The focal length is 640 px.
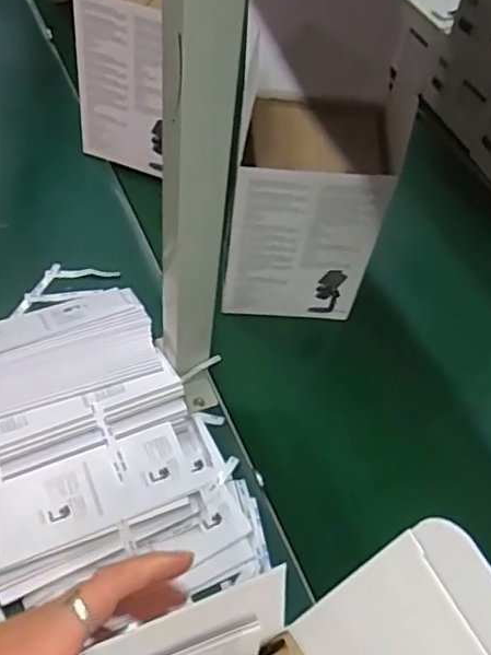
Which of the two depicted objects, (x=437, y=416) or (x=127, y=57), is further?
(x=437, y=416)

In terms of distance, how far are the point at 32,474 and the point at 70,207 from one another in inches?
17.63

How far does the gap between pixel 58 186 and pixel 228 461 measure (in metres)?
0.485

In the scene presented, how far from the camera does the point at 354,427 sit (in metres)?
0.991

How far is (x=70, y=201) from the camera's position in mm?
907

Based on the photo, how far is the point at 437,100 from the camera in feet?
3.213

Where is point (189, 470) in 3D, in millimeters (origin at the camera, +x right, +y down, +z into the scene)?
(-53, 136, 616)

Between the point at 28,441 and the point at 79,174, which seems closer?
the point at 28,441

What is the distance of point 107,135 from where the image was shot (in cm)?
83.1

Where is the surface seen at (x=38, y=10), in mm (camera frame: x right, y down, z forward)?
(-350, -537, 1072)

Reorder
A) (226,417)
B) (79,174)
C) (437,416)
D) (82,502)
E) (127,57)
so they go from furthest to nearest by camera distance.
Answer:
(437,416) → (79,174) → (127,57) → (226,417) → (82,502)

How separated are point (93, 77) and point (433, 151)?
18.21 inches

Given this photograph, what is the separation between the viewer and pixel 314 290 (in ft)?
2.350

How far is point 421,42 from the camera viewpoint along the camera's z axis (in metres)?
0.959

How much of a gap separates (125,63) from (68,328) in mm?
324

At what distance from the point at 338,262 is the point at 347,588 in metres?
0.410

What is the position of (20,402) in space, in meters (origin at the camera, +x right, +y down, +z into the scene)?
(-0.216, 0.072, 0.618)

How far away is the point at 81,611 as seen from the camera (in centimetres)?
31.9

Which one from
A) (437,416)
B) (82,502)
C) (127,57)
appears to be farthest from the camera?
(437,416)

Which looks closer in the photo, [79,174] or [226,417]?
[226,417]

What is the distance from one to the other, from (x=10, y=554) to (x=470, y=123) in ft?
2.651

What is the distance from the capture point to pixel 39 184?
0.893 m

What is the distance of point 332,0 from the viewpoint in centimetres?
64.9
